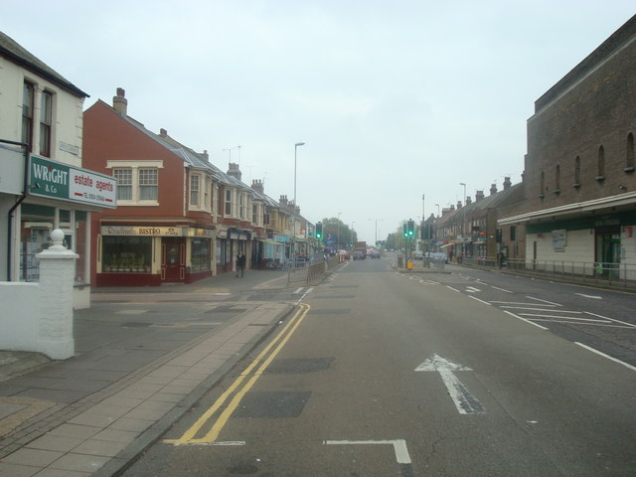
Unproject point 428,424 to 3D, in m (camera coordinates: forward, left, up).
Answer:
(5.42, -1.17, -1.97)

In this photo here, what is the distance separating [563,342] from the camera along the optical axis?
33.5ft

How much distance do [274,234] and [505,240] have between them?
26.1m

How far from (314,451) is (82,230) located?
13834 mm

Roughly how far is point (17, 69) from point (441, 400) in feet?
41.3

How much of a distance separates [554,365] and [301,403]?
4395 millimetres

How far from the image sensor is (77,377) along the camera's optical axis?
737cm

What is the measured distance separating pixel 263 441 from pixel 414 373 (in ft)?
11.0

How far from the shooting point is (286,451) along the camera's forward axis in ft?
15.6

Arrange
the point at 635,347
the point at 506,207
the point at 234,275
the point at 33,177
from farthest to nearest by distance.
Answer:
the point at 506,207
the point at 234,275
the point at 33,177
the point at 635,347

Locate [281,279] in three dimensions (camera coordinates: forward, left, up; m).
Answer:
(31.58, 2.24, -2.54)

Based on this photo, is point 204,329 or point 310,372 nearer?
point 310,372

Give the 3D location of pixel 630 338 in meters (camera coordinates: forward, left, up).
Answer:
(10.67, -6.51, -2.08)

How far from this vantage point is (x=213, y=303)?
18.6 meters

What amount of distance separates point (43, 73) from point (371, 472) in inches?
536

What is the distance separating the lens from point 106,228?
1047 inches

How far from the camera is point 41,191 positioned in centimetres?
1202

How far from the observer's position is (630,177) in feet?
87.1

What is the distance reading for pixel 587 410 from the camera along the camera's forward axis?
5840 mm

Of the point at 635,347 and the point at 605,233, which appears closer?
the point at 635,347

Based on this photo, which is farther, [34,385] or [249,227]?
[249,227]

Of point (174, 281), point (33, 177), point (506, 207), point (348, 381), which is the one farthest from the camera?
point (506, 207)

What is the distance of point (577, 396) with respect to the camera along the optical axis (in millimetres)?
6438
